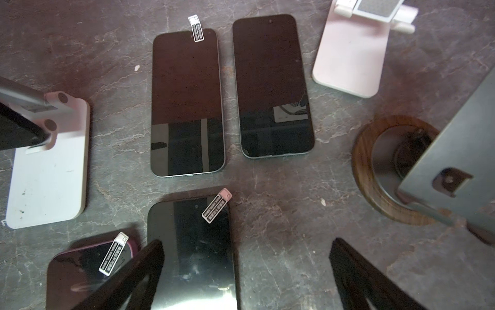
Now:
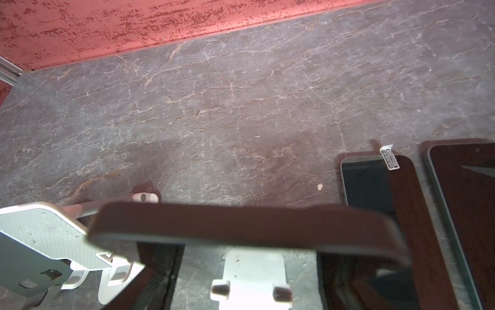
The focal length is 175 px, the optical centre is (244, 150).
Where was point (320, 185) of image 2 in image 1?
[137, 66]
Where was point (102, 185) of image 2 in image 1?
out of view
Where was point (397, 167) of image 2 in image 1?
[202, 39]
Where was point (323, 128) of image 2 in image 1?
[151, 12]
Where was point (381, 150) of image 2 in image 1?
[192, 25]
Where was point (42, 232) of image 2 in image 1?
out of view
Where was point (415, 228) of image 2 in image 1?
[206, 90]
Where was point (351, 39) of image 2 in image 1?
out of view
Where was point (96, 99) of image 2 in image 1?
out of view
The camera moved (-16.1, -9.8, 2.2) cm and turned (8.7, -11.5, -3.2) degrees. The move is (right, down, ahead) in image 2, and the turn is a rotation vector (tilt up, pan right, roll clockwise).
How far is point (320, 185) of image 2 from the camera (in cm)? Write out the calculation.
In image 1: (137, 66)
Lens distortion: small, but non-square pixels can throw off triangulation
Estimated depth ≈ 20.2 cm
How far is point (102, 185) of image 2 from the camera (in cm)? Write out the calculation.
In image 1: out of view, so can't triangulate
Estimated depth ≈ 26.1 cm
